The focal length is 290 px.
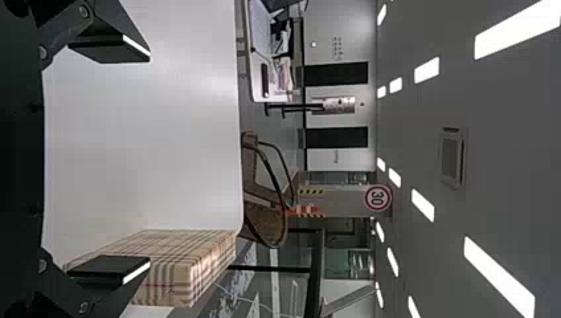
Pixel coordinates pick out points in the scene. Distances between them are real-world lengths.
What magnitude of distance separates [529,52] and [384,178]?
7.041 meters

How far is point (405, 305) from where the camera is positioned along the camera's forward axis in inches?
261.35

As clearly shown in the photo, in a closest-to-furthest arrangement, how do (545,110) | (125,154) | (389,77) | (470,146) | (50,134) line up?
1. (50,134)
2. (125,154)
3. (545,110)
4. (470,146)
5. (389,77)

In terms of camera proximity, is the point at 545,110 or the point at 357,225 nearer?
the point at 545,110

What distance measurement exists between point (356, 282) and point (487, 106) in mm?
9015

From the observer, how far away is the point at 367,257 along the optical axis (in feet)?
36.279

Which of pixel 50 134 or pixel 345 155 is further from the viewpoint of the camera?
pixel 345 155

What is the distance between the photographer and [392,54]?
7855mm

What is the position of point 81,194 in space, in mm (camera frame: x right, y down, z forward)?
(-192, 34, 269)

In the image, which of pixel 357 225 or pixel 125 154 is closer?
pixel 125 154

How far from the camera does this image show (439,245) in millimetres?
4554

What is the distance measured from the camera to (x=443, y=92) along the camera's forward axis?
4.323 meters

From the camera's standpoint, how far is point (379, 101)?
9984mm

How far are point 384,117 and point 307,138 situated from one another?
3.094 m

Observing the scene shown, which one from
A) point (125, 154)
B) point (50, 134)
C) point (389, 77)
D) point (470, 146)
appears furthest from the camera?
point (389, 77)

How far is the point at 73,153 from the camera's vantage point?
262 millimetres

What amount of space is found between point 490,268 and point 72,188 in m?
3.868

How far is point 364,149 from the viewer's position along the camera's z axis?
35.194ft

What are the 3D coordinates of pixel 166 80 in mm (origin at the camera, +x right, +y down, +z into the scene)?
(-167, -109, 403)

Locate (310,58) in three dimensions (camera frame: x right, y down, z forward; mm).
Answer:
(933, -3651, 10615)

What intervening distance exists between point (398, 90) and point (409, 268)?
421.1 centimetres

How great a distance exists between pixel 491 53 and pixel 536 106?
3.049ft

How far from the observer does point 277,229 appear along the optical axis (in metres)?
1.639
